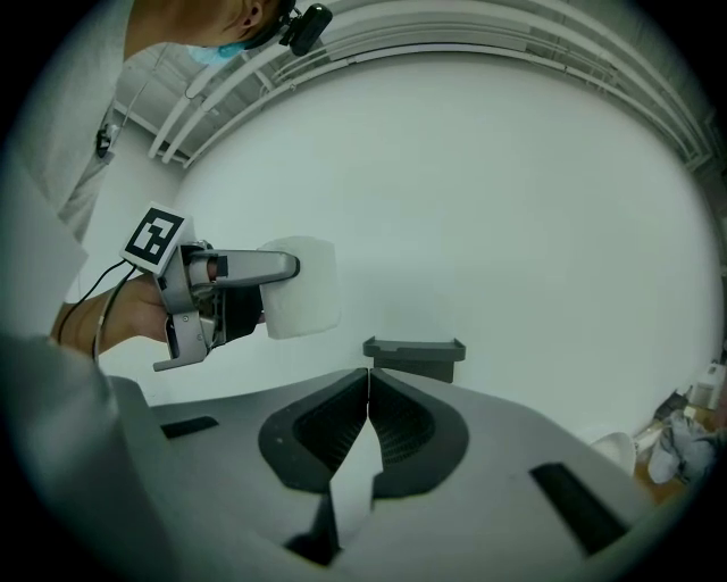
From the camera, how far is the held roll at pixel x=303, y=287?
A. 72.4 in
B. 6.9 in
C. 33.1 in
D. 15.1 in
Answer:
B.
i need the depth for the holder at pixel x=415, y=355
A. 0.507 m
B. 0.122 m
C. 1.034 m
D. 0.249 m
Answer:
D.
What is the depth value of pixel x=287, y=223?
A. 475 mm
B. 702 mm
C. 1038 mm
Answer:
A.
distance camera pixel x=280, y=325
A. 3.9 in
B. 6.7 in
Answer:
B.
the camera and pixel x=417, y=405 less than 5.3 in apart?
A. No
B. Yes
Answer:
B.
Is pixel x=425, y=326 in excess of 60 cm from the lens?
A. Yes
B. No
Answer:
B.
